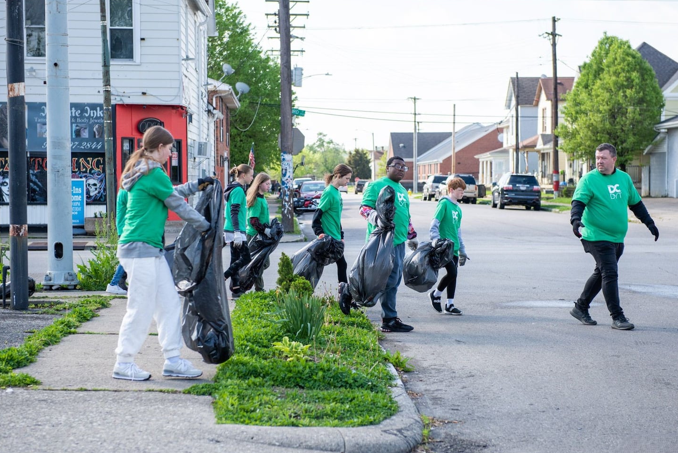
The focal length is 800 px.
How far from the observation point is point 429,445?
4.73 m

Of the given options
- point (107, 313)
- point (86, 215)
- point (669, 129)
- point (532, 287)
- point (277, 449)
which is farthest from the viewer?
point (669, 129)

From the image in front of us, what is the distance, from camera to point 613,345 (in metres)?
7.58

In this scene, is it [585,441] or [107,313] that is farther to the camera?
[107,313]

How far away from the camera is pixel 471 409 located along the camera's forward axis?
18.0 feet

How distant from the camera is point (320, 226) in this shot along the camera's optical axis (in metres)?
9.28

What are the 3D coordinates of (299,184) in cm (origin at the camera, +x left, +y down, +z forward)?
(230, -245, 4699)

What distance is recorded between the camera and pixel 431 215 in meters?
33.2

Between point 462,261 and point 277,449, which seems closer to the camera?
point 277,449

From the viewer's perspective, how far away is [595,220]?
8613 millimetres

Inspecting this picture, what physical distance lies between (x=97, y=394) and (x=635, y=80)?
44233 mm

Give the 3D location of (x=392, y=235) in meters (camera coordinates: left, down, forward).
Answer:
(-0.55, 0.09, 8.28)

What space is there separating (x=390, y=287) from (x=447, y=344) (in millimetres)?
933

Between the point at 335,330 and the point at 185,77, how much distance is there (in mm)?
18461

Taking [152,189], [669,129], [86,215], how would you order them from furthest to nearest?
[669,129], [86,215], [152,189]

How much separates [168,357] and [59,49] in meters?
6.15

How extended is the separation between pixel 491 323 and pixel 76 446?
5.49 metres

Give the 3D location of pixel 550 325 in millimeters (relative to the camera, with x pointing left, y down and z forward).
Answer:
(-2282, 1065, 8670)

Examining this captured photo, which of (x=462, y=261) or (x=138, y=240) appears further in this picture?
(x=462, y=261)

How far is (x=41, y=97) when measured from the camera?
23.3 metres

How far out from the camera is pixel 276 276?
12910 mm

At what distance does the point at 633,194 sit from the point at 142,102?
57.3 ft

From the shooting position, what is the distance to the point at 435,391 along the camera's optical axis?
5.99 meters
